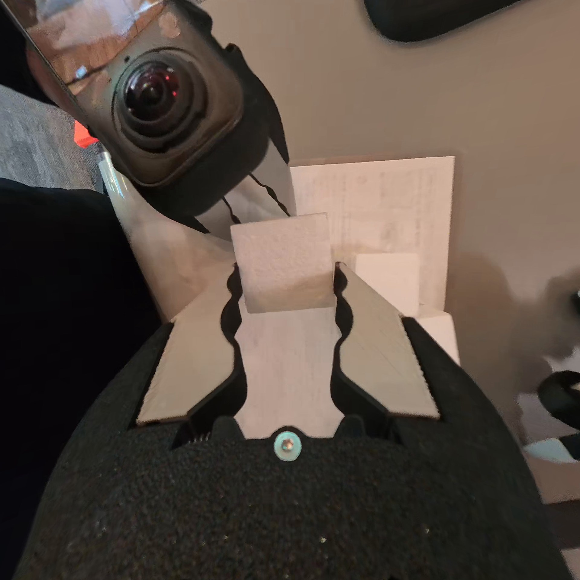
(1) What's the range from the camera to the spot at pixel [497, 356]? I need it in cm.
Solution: ~22.5 centimeters
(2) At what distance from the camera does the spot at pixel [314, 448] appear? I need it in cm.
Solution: ~5.1 centimeters
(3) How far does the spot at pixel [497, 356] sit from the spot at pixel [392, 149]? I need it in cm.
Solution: ~21.4 centimeters
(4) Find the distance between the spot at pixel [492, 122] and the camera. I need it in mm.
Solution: ~209 millimeters
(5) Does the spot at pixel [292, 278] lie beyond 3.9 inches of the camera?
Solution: Yep
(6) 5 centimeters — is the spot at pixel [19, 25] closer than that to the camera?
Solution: Nope
